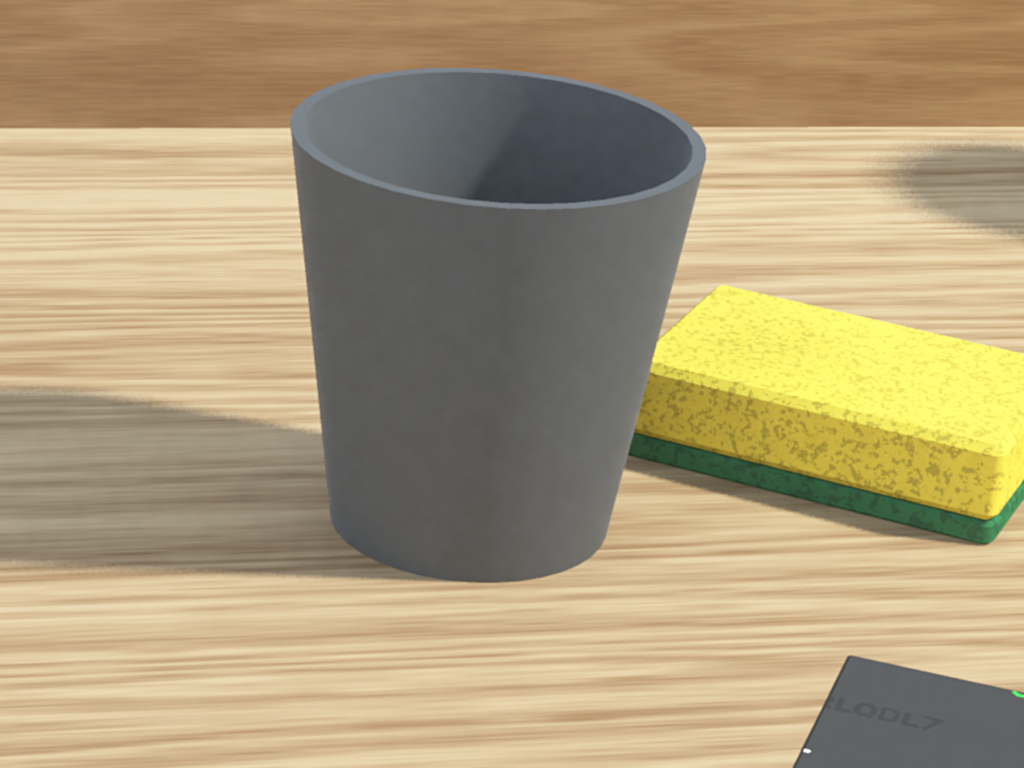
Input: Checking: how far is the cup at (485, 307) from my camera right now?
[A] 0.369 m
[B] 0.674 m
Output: B
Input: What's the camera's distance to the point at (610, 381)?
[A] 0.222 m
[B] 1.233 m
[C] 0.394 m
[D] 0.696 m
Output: D
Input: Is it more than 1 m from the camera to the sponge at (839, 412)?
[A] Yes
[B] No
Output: B
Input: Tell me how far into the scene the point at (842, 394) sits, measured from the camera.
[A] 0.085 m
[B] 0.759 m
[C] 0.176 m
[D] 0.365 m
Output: B
